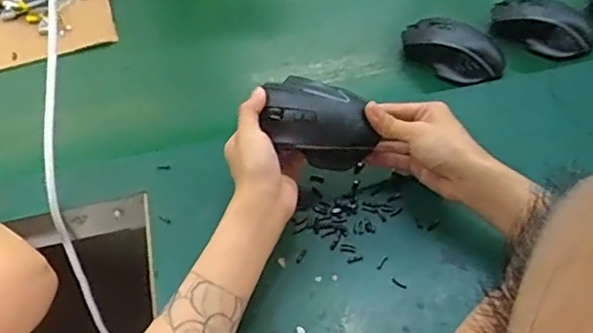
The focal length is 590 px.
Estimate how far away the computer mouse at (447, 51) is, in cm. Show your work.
Edges: (406, 27), (502, 75)
Real size ~ 11.9 cm
Size in the image = sqrt((502 - 406)**2 + (75 - 27)**2) = 107 px
Distance from the camera = focal length * real size / size in the image = 590 * 11.9 / 107 = 65.6 cm
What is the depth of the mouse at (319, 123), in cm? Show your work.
Edges: (262, 109), (378, 142)
Real size ~ 10.8 cm
Size in the image = sqrt((378 - 262)**2 + (142 - 109)**2) = 121 px
Distance from the camera = focal length * real size / size in the image = 590 * 10.8 / 121 = 52.7 cm
